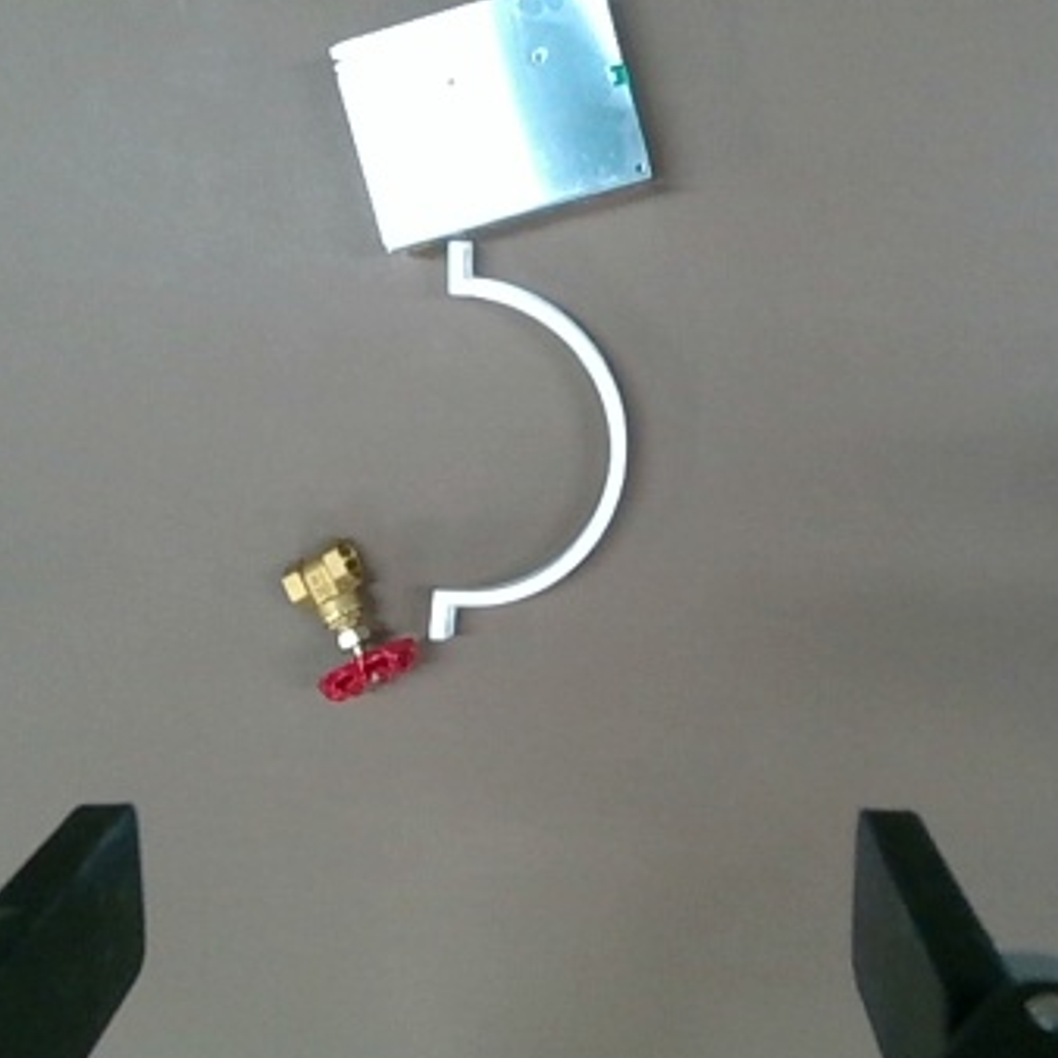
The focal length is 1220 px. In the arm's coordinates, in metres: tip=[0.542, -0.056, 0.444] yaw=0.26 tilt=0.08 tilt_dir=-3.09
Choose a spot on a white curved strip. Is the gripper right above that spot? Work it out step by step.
White curved strip: at (461, 286)
Where the gripper would land: (620, 481)
Error right in the picture ≈ -0.075 m
Error up in the picture ≈ 0.095 m
Picture right, in the arm's axes = (cos(yaw), sin(yaw)) = (cos(0.26), sin(0.26)) = (0.966, 0.257)
Picture up, in the arm's axes = (-sin(yaw), cos(yaw)) = (-0.257, 0.966)
Move = error right × picture right + error up × picture up = -0.075 × (0.966, 0.257) + 0.095 × (-0.257, 0.966) = (-0.097, 0.072) m
Target = tip + move = (0.542, -0.056) + (-0.097, 0.072) = (0.445, 0.016) m
Distance to move = √((-0.097)² + 0.072²) = 0.121 m
Lined up (within 0.02 m)? 0.121 ≥ 0.02, so no
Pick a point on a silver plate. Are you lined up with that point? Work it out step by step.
Silver plate: at (489, 107)
Where the gripper would land: (620, 481)
Error right in the picture ≈ -0.057 m
Error up in the picture ≈ 0.176 m
Picture right, in the arm's axes = (cos(yaw), sin(yaw)) = (cos(0.26), sin(0.26)) = (0.966, 0.257)
Picture up, in the arm's axes = (-sin(yaw), cos(yaw)) = (-0.257, 0.966)
Move = error right × picture right + error up × picture up = -0.057 × (0.966, 0.257) + 0.176 × (-0.257, 0.966) = (-0.100, 0.155) m
Target = tip + move = (0.542, -0.056) + (-0.100, 0.155) = (0.442, 0.099) m
Distance to move = √((-0.100)² + 0.155²) = 0.184 m
Lined up (within 0.02 m)? 0.184 ≥ 0.02, so no
